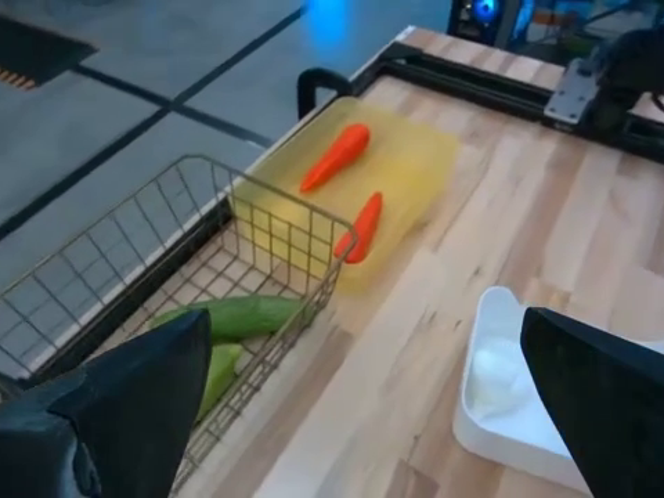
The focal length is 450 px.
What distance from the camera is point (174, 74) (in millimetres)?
2430

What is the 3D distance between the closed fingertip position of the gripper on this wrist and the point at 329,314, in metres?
0.392

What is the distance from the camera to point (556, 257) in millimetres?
545

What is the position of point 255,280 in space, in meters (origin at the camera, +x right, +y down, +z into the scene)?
(-0.090, 0.037, 0.525)

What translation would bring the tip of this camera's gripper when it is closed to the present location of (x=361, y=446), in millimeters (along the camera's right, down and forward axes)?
(18, 161, 299)

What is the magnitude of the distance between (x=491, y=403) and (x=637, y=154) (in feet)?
1.548

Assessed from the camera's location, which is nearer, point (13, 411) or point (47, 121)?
point (13, 411)

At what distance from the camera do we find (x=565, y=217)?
23.07 inches

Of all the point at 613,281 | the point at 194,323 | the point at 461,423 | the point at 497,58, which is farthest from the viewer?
the point at 497,58

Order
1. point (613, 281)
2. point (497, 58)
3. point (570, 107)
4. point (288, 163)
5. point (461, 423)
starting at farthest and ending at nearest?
point (497, 58), point (570, 107), point (288, 163), point (613, 281), point (461, 423)

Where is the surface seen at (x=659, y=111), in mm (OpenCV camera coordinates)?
(525, -221, 720)

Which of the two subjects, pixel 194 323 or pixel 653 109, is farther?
pixel 653 109

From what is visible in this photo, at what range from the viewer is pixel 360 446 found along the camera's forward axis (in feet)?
1.340

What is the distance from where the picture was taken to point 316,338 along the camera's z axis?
47.9cm

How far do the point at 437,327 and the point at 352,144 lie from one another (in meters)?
0.284

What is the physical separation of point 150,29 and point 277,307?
2898 mm

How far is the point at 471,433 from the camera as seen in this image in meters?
0.376

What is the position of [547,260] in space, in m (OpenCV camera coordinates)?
(0.260, 0.014, 0.542)

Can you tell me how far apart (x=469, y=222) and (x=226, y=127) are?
5.815ft

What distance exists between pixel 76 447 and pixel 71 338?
471 millimetres

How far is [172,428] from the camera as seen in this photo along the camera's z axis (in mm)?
85

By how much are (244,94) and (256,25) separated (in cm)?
74.1

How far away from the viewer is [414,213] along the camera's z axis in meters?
0.587

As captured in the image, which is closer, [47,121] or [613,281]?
[613,281]

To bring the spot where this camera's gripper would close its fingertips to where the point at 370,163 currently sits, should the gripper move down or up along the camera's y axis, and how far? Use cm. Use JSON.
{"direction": "up", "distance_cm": 14.4}

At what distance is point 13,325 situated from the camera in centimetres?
147.4

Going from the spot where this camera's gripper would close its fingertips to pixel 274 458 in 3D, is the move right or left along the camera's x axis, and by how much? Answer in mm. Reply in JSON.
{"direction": "left", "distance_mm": 61}
